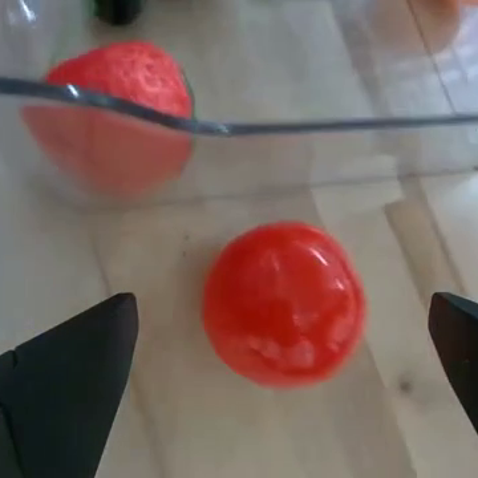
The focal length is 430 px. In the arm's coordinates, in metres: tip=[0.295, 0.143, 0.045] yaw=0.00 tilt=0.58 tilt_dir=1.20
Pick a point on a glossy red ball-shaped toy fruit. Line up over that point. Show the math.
Glossy red ball-shaped toy fruit: pixel (286, 303)
Where the gripper would land: (273, 311)
Gap right in the image ≈ 0.003 m
Gap up in the image ≈ 0.003 m
Image right, in the arm's axes = (cos(yaw), sin(yaw)) = (cos(0.00), sin(0.00)) = (1.000, 0.000)
Image up, in the arm's axes = (-sin(yaw), cos(yaw)) = (0.000, 1.000)
Move = gap right * image right + gap up * image up = 0.003 * (1.000, 0.000) + 0.003 * (0.000, 1.000) = (0.003, 0.003) m
New position = tip + move = (0.295, 0.143) + (0.003, 0.003) = (0.298, 0.146) m
Length of the move = sqrt(0.003^2 + 0.003^2) = 0.004 m
Already lined up (within 0.02 m)? 0.004 < 0.02, so yes
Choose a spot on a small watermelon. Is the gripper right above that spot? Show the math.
Small watermelon: pixel (120, 153)
Where the gripper would land: (273, 311)
Gap right in the image ≈ -0.047 m
Gap up in the image ≈ 0.046 m
Image right, in the arm's axes = (cos(yaw), sin(yaw)) = (cos(0.00), sin(0.00)) = (1.000, 0.000)
Image up, in the arm's axes = (-sin(yaw), cos(yaw)) = (0.000, 1.000)
Move = gap right * image right + gap up * image up = -0.047 * (1.000, 0.000) + 0.046 * (0.000, 1.000) = (-0.047, 0.046) m
New position = tip + move = (0.295, 0.143) + (-0.047, 0.046) = (0.248, 0.189) m
Length of the move = sqrt((-0.047)^2 + 0.046^2) = 0.066 m
Lined up (within 0.02 m)? 0.066 >= 0.02, so no
